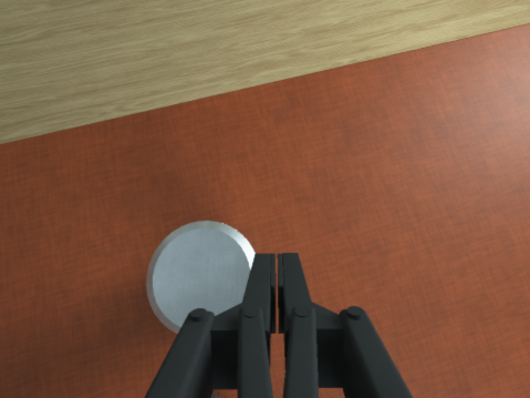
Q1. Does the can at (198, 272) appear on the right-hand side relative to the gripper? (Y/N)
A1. N.

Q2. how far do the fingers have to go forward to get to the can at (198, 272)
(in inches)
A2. The can at (198, 272): 0.6 inches.

